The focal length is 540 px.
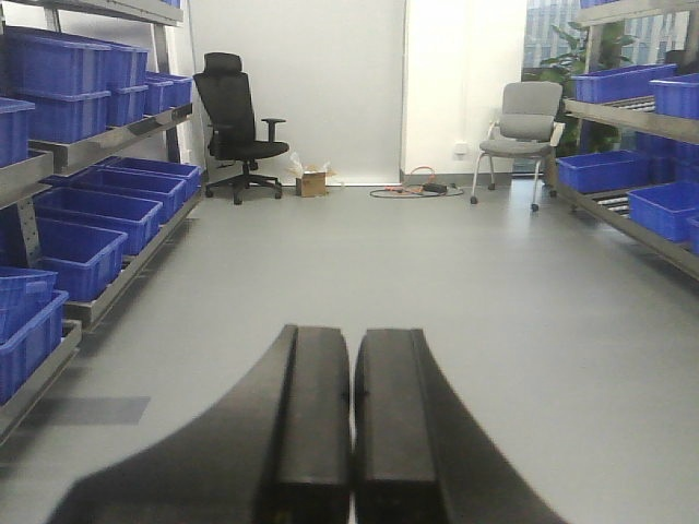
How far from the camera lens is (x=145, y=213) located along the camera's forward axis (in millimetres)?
2542

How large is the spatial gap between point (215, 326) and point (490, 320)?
1106 millimetres

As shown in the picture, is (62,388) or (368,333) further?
(62,388)

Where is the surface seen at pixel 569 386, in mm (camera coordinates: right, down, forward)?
(747, 479, 1741)

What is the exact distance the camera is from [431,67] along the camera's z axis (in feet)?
13.48

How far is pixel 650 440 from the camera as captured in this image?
4.923ft

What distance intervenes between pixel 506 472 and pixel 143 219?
2.44 metres

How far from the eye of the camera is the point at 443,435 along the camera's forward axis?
0.265ft

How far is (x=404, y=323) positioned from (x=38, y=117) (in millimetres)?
1460

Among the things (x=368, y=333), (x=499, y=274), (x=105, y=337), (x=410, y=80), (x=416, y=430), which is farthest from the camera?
(x=410, y=80)

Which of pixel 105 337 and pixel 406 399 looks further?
pixel 105 337

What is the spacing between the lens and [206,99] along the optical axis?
389.1 centimetres

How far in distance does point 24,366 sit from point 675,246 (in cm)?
246.2

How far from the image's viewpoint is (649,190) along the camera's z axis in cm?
264.1

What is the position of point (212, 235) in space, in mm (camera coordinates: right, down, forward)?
(-764, -16, 3314)

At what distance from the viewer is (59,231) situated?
2108 mm

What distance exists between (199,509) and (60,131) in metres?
1.94

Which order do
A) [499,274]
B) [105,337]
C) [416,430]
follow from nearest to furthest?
[416,430] → [105,337] → [499,274]

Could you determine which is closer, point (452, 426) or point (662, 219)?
point (452, 426)

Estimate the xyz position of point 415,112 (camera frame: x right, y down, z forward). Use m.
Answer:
(0.613, -0.973, 4.193)

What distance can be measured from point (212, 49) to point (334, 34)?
0.94 metres

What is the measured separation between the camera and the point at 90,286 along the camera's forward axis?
1888 millimetres

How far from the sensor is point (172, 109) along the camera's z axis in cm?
290.0
